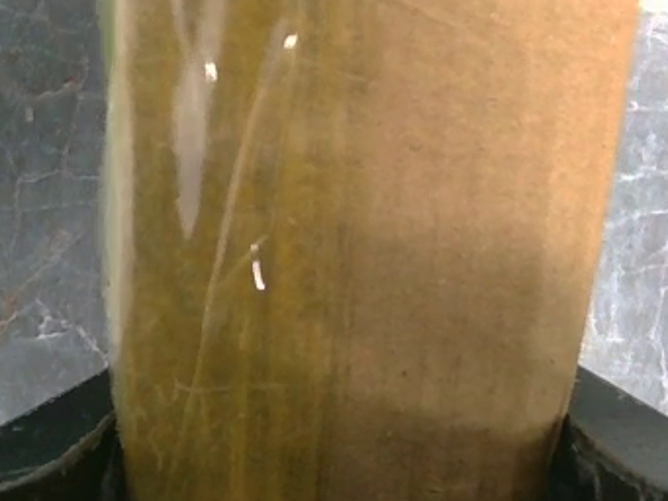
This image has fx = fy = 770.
Along the camera's viewing axis, pixel (469, 2) is 2.8 inches out.
The distance from pixel (118, 63) to pixel (469, 2) is 1.3 inches.
The camera is separated from pixel (390, 415) by 3.3 inches.
